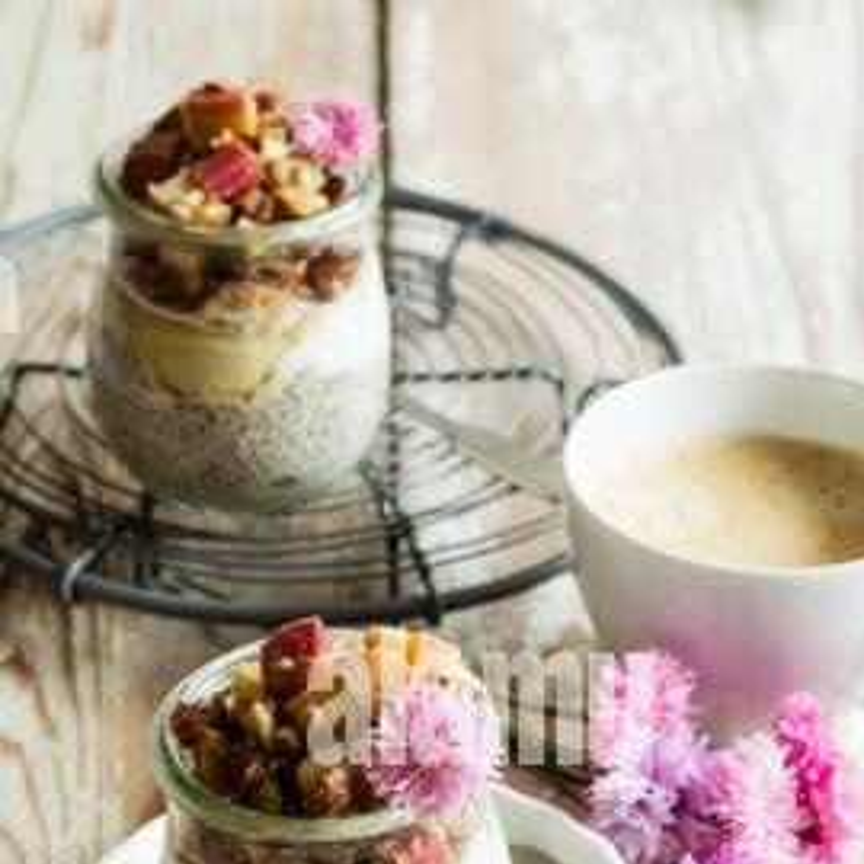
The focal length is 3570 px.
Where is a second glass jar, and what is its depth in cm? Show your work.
Pixel: (238, 350)
Endpoints: (104, 158), (331, 484)
Apparent span = √((331 − 104)² + (484 − 158)²) = 397 px
Physical span ≈ 9.5 cm
Depth = focal length × physical span ÷ apparent span = 3570 × 9.5 ÷ 397 = 85.4 cm
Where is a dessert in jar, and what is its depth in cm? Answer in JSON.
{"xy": [334, 862], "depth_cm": 67.7}
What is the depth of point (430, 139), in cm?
109.3
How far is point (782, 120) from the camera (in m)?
1.128
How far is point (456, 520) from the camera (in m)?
0.915
